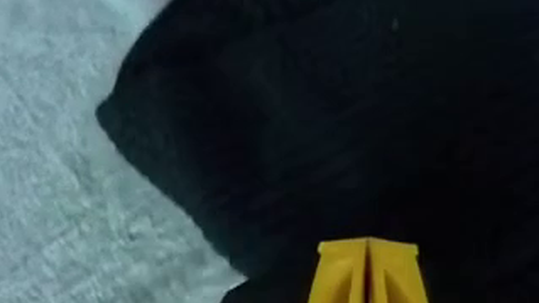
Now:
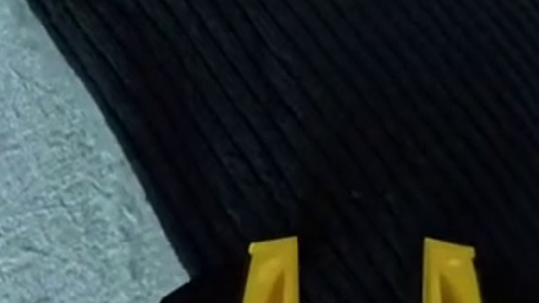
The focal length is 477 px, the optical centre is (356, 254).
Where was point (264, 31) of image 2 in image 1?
out of view
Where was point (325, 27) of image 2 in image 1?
out of view
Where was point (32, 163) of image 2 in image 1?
out of view
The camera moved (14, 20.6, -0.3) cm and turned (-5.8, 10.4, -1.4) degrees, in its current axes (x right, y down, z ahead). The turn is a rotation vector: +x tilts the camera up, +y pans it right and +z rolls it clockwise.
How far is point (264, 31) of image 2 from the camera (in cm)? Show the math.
Same point in image 1: out of view, so can't triangulate
Depth ≈ 19.2 cm
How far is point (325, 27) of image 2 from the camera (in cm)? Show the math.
Same point in image 1: out of view, so can't triangulate
Depth ≈ 19.7 cm
